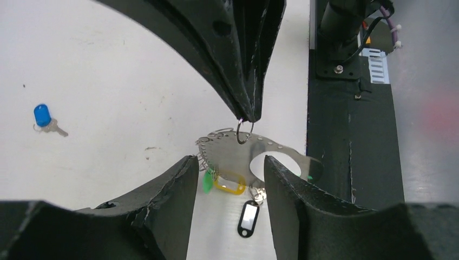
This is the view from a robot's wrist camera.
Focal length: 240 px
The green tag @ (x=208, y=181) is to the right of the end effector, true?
No.
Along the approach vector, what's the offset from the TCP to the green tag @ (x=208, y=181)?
Projected onto the approach axis, the distance from the fingertips to the green tag @ (x=208, y=181) comes to 7.8 centimeters.
